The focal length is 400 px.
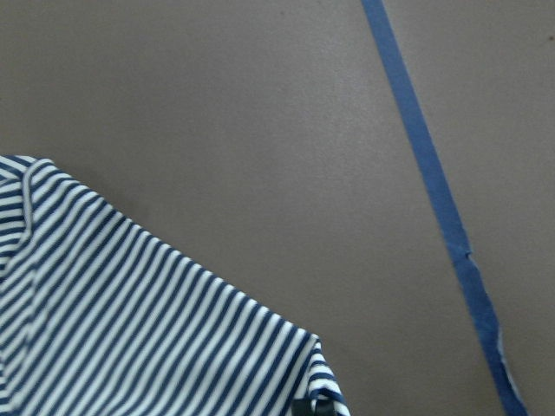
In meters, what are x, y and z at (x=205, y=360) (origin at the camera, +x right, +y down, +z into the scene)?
(-0.031, 0.066, 0.173)

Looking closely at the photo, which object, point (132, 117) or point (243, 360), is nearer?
point (243, 360)

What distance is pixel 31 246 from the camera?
0.636 feet

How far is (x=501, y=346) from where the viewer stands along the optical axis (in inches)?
6.48

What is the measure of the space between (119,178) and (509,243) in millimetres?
188

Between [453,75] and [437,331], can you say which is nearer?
[437,331]

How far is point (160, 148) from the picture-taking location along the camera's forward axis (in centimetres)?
20.8

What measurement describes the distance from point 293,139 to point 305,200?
32mm

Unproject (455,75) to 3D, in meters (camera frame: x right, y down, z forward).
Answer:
(0.087, -0.064, 0.197)

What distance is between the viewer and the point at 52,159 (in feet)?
0.702

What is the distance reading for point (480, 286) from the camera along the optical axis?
0.172m

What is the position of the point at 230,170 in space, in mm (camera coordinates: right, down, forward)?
(-24, -18, 200)

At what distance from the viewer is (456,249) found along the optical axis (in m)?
0.177

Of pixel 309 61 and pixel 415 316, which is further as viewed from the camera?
pixel 309 61

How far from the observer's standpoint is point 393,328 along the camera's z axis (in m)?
0.172

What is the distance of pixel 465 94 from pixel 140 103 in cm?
16.6

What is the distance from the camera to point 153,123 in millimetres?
212

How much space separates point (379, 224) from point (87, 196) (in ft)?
0.462

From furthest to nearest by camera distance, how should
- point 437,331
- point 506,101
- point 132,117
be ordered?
point 132,117 → point 506,101 → point 437,331

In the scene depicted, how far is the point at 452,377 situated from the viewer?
0.164m

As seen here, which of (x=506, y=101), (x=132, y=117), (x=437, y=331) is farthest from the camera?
(x=132, y=117)

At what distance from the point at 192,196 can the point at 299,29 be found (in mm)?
106

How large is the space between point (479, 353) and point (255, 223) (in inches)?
4.37
